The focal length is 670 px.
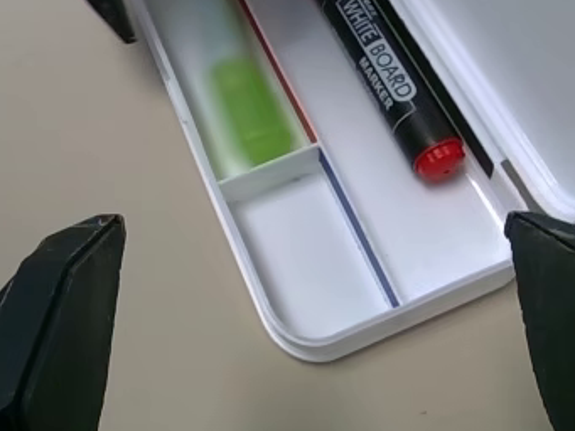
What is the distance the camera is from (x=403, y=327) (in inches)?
8.02

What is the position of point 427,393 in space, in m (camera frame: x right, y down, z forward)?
(0.041, 0.052, 0.197)

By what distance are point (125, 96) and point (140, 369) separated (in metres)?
0.10

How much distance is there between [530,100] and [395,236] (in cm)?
5.8

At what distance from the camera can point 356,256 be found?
212 millimetres

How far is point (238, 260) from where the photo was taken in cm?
21.3

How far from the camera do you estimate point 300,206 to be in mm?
221

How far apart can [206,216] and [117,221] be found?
0.356 ft

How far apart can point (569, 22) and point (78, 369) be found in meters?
0.15

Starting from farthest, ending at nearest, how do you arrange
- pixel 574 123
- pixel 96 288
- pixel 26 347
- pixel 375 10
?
pixel 375 10
pixel 574 123
pixel 96 288
pixel 26 347

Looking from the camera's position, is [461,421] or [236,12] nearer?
[461,421]

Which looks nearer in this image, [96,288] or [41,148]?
[96,288]

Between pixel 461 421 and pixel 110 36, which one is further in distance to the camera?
pixel 110 36

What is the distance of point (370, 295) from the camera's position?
0.678 feet

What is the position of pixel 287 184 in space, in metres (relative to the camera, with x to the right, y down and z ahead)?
(0.000, -0.011, 0.225)

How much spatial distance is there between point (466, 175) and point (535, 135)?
2.7 centimetres

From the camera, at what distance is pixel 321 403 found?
198 millimetres

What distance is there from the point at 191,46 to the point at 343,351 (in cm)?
12.9

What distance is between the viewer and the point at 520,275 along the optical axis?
118mm

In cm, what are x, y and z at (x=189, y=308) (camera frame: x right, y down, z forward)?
(-3.2, 3.0, 21.3)

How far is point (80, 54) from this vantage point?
26.0 cm

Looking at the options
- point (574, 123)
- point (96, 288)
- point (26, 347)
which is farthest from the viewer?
point (574, 123)

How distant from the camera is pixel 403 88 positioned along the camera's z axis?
0.22 m
